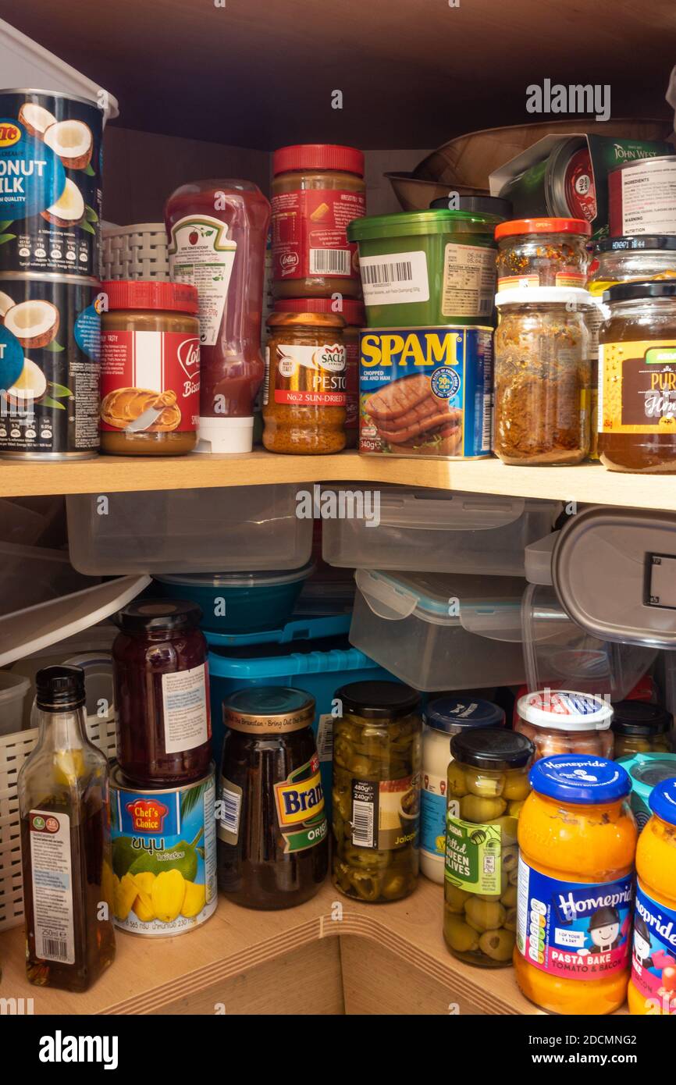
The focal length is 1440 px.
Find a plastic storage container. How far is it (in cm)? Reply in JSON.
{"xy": [188, 530], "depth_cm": 114.6}
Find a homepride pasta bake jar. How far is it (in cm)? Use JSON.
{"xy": [575, 887], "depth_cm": 89.1}
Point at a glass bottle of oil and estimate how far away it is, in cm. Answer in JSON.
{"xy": [66, 840], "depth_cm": 95.0}
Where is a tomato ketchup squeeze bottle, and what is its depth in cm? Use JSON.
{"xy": [225, 300], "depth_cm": 100.7}
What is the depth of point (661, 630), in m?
0.945
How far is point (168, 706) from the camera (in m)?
1.019
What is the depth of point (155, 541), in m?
1.141
